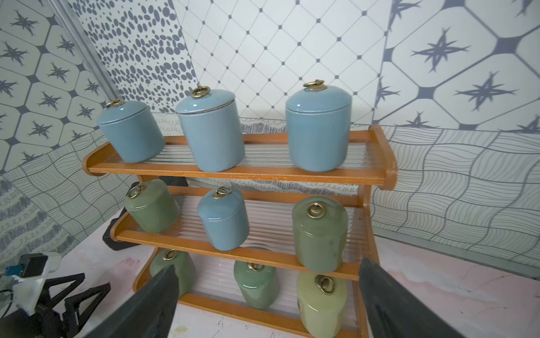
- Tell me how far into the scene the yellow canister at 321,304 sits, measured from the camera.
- roughly 11.2 inches
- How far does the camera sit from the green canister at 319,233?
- roughly 9.1 inches
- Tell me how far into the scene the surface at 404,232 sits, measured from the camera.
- roughly 18.7 inches
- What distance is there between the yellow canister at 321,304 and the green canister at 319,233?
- roughly 5.0 inches
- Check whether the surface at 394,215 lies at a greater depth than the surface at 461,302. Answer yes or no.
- yes
